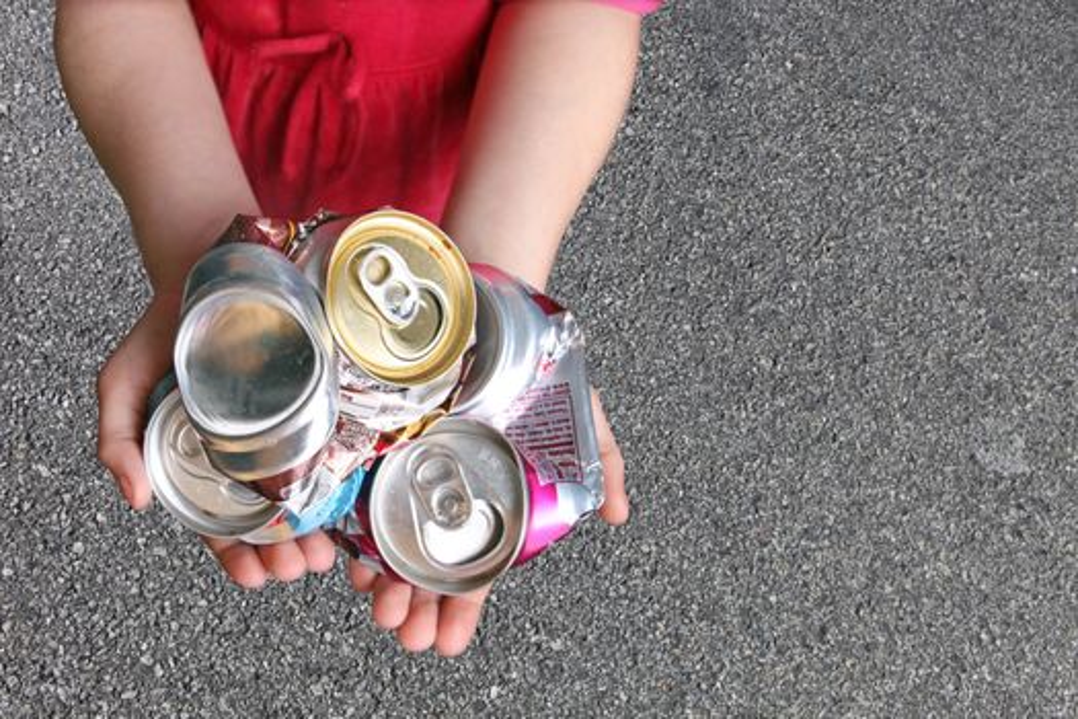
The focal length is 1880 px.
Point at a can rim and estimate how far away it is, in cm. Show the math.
Position in the image: (485, 572)
Opposite edges: (419, 586), (499, 432)
Span in pixels = √((499 - 419)² + (586 - 432)²) = 174 px
Actual span ≈ 5.7 cm
Depth = focal length × actual span / span in pixels = 1880 × 5.7 / 174 = 61.6 cm
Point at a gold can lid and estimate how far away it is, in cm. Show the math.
Position in the image: (399, 298)
Opposite edges: (372, 214), (426, 383)
Span in pixels = √((426 - 372)² + (383 - 214)²) = 177 px
Actual span ≈ 5.2 cm
Depth = focal length × actual span / span in pixels = 1880 × 5.2 / 177 = 55.2 cm
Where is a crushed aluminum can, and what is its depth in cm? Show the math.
Position in the image: (257, 368)
Opposite edges: (235, 245), (282, 500)
Span in pixels = √((282 - 235)² + (500 - 245)²) = 259 px
Actual span ≈ 7.3 cm
Depth = focal length × actual span / span in pixels = 1880 × 7.3 / 259 = 53.0 cm
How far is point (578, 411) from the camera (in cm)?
62.3
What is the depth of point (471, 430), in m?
0.627
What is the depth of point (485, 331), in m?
0.590
